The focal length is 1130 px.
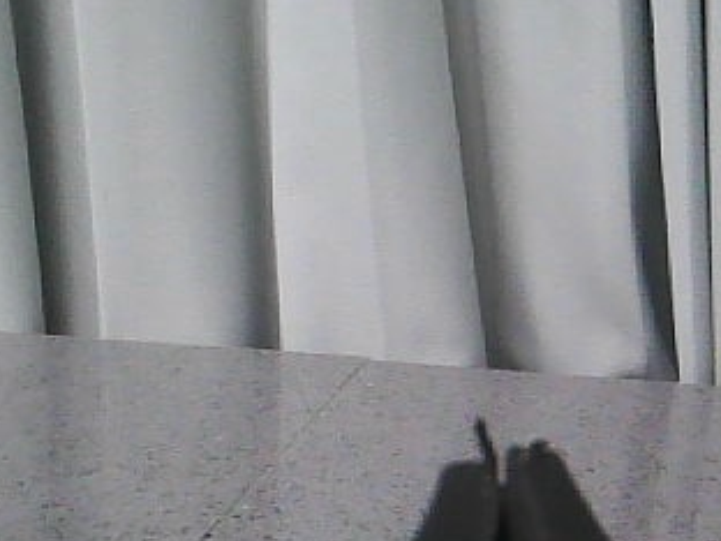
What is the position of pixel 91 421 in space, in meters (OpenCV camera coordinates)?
(-0.135, 0.076, 0.604)

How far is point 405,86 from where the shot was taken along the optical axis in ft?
2.173

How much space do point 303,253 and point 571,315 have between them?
0.173m

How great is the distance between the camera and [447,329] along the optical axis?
69.8 centimetres

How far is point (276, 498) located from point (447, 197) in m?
0.244

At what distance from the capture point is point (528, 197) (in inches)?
27.65

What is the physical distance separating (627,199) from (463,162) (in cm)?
10.4

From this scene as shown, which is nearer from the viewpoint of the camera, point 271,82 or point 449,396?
point 449,396

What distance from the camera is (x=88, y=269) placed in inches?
30.58

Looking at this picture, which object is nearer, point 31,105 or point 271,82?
point 271,82

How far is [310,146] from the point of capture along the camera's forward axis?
0.694 meters

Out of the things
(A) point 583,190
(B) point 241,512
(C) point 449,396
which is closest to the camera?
(B) point 241,512

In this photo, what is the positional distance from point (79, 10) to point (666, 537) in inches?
18.14

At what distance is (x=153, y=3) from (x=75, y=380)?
0.228 metres

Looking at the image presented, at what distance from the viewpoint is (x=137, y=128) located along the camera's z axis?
718 millimetres

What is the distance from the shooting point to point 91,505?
1.661 ft

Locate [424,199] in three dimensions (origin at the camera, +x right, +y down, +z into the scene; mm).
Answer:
(38, -42, 678)

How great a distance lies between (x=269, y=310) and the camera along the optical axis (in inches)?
29.62

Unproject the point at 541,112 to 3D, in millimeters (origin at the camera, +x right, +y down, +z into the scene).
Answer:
(111, -98, 687)

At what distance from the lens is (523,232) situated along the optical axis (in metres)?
0.709

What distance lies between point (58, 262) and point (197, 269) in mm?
106

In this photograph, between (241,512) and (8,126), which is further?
(8,126)

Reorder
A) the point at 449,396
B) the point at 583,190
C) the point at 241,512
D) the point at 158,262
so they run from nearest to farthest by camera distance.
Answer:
the point at 241,512 < the point at 449,396 < the point at 583,190 < the point at 158,262
